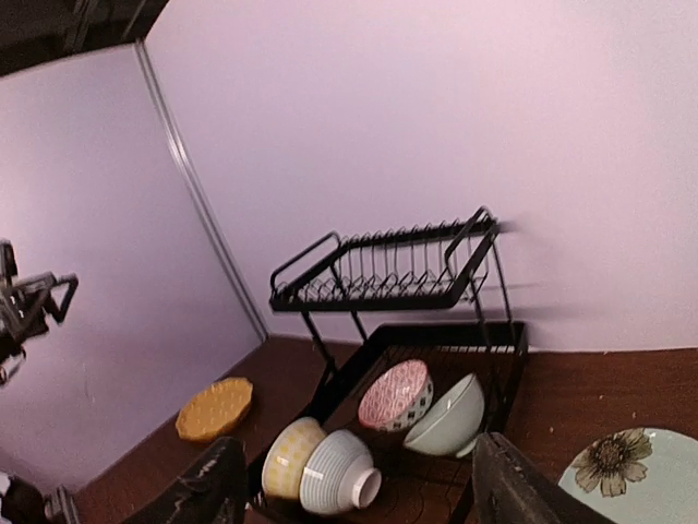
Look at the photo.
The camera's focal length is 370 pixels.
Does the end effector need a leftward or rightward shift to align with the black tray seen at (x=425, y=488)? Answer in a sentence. In the photo, the black tray seen at (x=425, y=488) is found to the right of the gripper.
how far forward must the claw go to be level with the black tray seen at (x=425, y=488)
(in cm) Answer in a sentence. Only counting the approach direction, the black tray seen at (x=425, y=488) is forward of the fingertip plane by 17.8cm.
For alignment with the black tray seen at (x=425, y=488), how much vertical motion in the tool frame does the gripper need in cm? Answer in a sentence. Relative to where the jaws point in the wrist view, the black tray seen at (x=425, y=488) is 31.6cm down.
